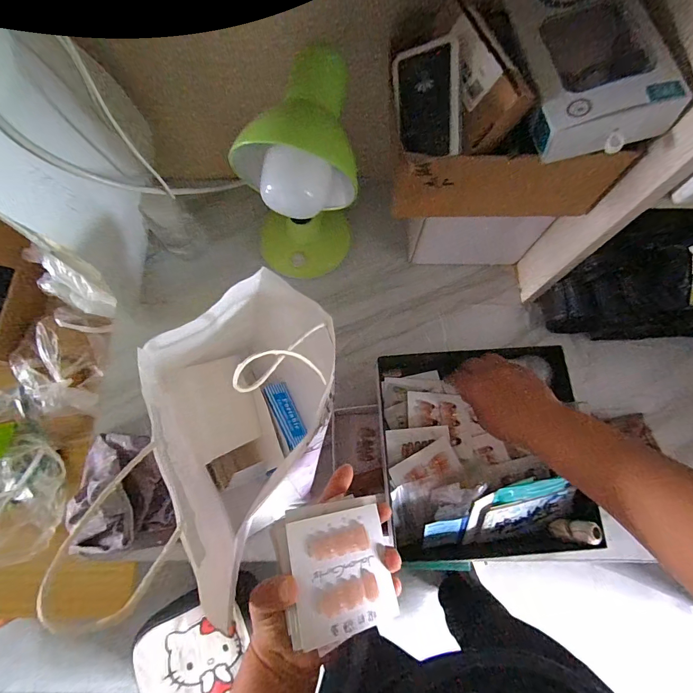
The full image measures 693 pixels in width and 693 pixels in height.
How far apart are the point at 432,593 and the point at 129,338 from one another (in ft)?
3.606

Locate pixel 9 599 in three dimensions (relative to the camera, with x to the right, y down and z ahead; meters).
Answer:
(-0.621, 0.467, 0.696)

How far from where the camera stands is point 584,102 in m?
0.305

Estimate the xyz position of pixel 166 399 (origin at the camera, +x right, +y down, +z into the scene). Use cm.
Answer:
(-17.9, 5.2, 37.5)

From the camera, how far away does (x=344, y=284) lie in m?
0.602

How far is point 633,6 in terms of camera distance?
328 millimetres

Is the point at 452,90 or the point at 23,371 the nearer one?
the point at 452,90

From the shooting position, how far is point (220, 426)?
1.357 ft

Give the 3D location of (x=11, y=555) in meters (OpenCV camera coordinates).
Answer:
(-0.556, 0.347, 0.627)

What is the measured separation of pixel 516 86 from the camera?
31.1 cm

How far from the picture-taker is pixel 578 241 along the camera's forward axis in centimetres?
45.5

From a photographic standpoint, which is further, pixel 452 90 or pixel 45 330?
pixel 45 330

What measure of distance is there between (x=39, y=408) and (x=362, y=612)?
66.7 centimetres

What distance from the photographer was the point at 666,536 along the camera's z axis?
0.883ft

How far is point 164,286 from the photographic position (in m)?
0.608

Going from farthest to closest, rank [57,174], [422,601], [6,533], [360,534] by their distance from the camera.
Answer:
[422,601], [6,533], [57,174], [360,534]

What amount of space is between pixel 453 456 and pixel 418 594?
0.936 metres

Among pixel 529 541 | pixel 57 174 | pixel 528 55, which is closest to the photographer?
pixel 528 55

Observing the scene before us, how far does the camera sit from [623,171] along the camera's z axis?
0.367 metres

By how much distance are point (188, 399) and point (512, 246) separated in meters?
0.517

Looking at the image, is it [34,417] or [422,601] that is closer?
[34,417]

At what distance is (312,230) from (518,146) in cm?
32.7

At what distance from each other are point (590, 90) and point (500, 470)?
382mm
